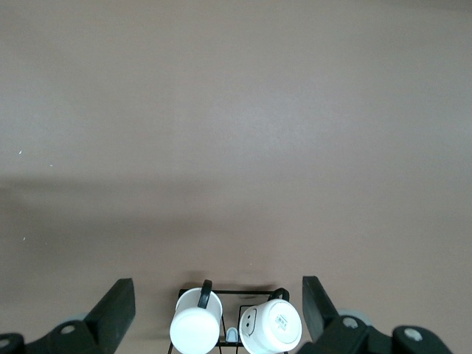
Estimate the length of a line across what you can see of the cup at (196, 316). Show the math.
Actual size ≈ 7.8 cm
Opposite edges: (175, 314), (220, 320)
Size in the image = √((220 − 175)² + (320 − 314)²) = 45 px
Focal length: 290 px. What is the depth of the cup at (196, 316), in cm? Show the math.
Depth = focal length × actual size ÷ size in the image = 290 × 7.8 ÷ 45 = 50.3 cm
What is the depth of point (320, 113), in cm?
61.2
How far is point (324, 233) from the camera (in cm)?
64.3
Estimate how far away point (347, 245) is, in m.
0.649
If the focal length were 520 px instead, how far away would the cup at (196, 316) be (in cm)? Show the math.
Depth = focal length × actual size ÷ size in the image = 520 × 7.8 ÷ 45 = 90.1 cm
